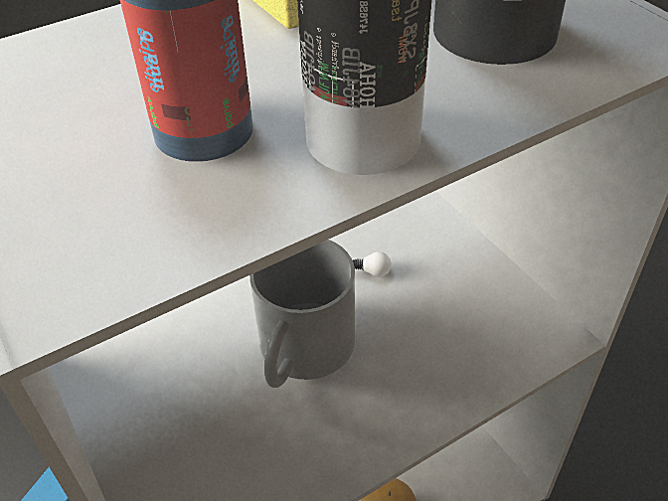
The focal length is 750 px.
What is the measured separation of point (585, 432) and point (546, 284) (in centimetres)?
32.5

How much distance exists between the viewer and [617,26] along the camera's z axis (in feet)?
1.519

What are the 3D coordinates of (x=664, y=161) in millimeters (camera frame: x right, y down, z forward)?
(227, -61, 513)

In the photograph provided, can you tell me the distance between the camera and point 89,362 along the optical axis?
0.650 meters

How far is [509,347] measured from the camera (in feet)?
2.138

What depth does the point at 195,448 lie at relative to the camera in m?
0.590

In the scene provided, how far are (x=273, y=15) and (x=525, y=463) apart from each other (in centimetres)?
61.7

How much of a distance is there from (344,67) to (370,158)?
0.170 feet

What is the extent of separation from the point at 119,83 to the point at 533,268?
42.5 cm

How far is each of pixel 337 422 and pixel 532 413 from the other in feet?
0.972

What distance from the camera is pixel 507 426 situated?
870 mm

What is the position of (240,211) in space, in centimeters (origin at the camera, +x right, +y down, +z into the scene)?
(-4.5, -1.9, 35.3)

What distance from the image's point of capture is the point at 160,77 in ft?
1.135

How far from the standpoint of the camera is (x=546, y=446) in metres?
0.810

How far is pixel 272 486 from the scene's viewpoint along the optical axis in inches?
22.30

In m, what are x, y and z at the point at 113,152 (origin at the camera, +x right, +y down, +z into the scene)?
(-0.114, -0.051, 0.386)

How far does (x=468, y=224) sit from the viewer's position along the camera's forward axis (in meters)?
0.760

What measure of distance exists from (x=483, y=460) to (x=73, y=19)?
671 millimetres
